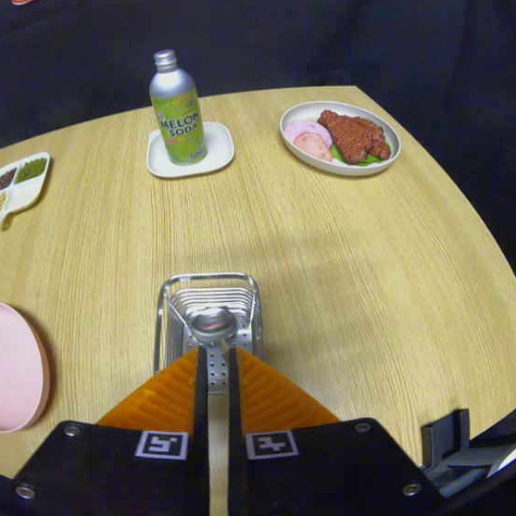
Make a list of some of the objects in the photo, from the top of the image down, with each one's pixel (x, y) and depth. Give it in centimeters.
green melon soda bottle: [172, 92], 32.7 cm
white divided dish: [311, 110], 47.1 cm
brown fried meat: [355, 138], 39.7 cm
white divided dish: [219, 141], 46.3 cm

